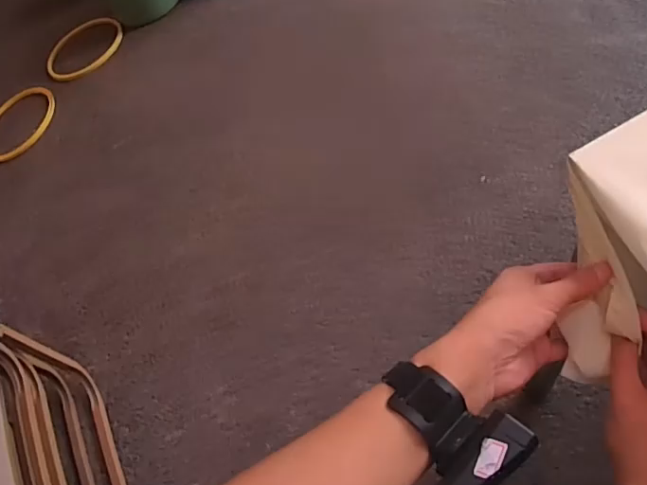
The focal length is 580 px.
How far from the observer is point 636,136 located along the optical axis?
0.372 metres

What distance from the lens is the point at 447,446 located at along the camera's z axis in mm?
331

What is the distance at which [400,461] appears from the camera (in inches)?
12.47

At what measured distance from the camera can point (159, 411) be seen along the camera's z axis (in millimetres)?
934

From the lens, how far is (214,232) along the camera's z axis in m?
1.113

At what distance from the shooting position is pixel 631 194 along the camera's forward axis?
1.131ft

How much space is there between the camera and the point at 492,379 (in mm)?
353

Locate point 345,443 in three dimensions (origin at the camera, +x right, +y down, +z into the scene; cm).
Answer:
(0.9, 11.3, 31.6)

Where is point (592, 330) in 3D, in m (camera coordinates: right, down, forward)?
(0.194, 0.067, 0.390)

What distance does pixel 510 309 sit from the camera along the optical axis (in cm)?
35.9

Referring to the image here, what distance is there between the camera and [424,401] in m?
0.330
